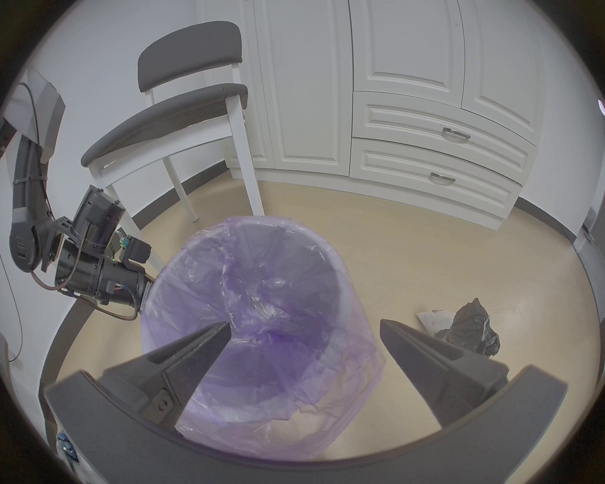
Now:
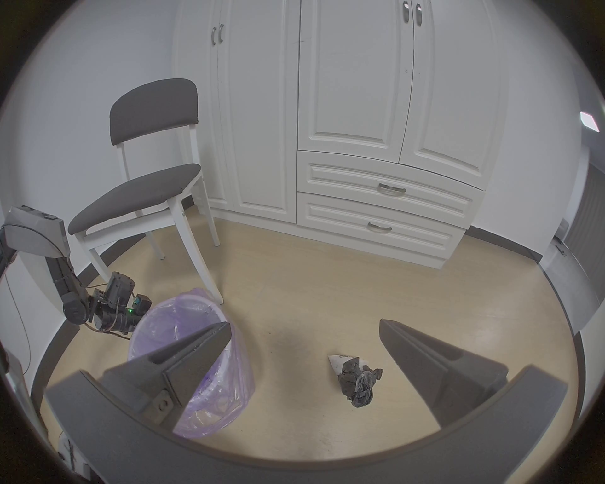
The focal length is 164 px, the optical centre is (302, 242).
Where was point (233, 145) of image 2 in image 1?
[276, 92]
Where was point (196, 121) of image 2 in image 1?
[239, 60]
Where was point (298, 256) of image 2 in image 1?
[355, 210]
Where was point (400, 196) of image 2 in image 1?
[464, 143]
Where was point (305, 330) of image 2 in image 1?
[383, 285]
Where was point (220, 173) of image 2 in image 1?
[259, 125]
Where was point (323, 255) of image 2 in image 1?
[382, 209]
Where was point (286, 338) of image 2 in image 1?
[362, 295]
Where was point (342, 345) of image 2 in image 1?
[427, 301]
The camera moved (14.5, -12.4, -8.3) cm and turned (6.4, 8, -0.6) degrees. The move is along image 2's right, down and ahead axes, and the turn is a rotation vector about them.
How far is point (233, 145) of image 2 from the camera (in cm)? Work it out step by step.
Same point in image 1: (276, 92)
Lens distortion: too large to triangulate
Depth by eye ≈ 68.9 cm
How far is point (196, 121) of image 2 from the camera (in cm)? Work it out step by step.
Same point in image 1: (239, 60)
Lens distortion: too large to triangulate
Depth by eye ≈ 46.1 cm
